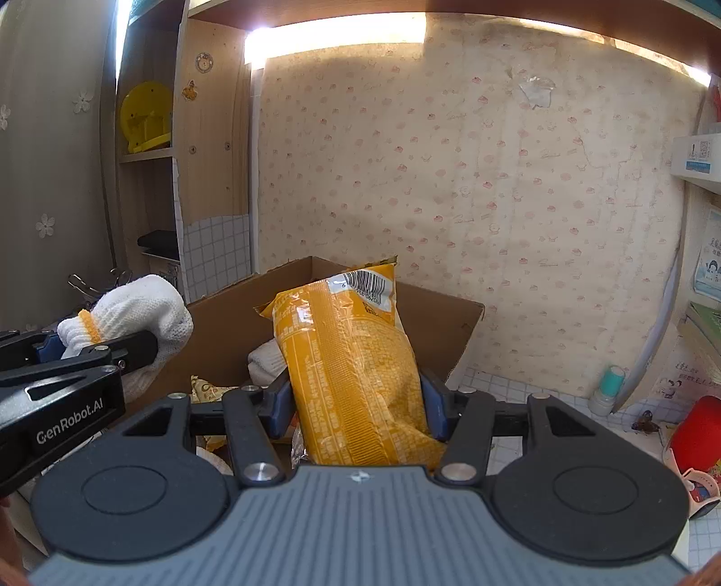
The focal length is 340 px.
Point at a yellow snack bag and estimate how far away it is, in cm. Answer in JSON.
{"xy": [344, 345], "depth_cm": 12.3}
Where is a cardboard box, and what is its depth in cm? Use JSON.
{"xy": [439, 324], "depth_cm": 37.4}
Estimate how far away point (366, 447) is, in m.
0.098
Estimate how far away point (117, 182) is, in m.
0.452
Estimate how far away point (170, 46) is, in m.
0.426
